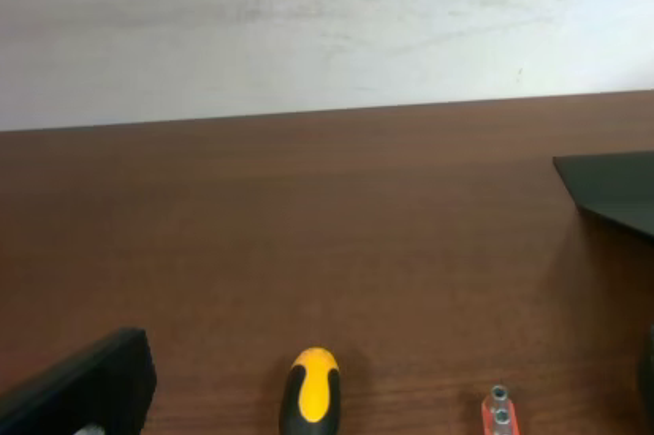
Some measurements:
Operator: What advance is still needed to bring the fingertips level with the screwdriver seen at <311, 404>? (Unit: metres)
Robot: ~0.100 m
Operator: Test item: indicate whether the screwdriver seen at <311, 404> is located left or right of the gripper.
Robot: Left
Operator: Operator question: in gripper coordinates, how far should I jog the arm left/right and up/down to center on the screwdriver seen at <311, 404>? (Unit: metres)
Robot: Left by 0.041 m / down by 0.136 m
